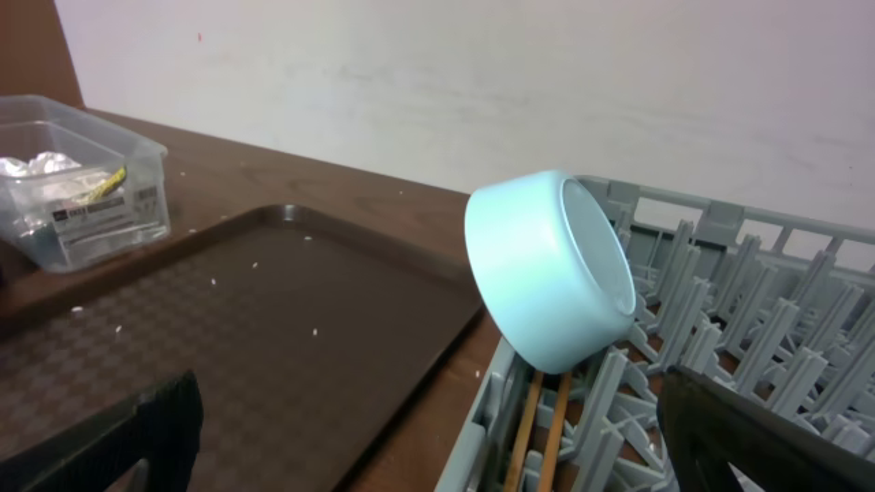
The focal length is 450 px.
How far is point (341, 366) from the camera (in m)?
0.33
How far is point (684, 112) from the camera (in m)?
0.50
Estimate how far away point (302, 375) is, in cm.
32.2
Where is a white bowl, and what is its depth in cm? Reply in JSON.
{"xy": [544, 252], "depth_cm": 21.1}
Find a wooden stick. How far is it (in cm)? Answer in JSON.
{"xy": [514, 470], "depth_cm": 24.8}
